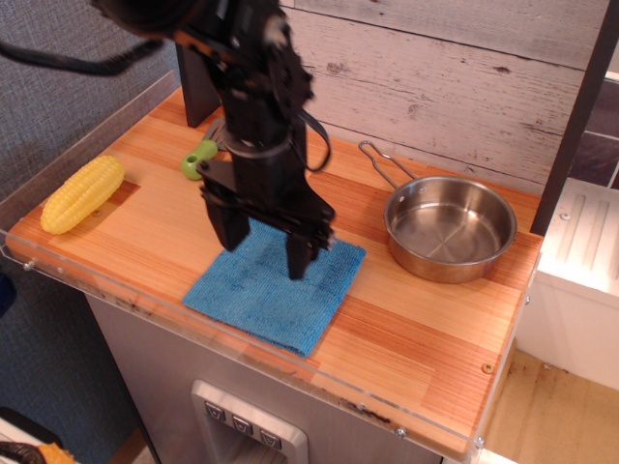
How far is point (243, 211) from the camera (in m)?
0.399
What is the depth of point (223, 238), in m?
0.419
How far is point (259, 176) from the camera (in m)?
0.354
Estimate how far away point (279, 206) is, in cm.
36.7
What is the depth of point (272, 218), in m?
0.388
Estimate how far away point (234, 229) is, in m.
0.422
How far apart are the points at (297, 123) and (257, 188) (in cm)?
4.7
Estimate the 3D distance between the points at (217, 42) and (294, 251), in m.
0.164
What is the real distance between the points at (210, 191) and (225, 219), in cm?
2.2
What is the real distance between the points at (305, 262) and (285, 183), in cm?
5.4
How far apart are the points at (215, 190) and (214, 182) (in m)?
0.006
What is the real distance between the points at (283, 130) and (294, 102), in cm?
2.3
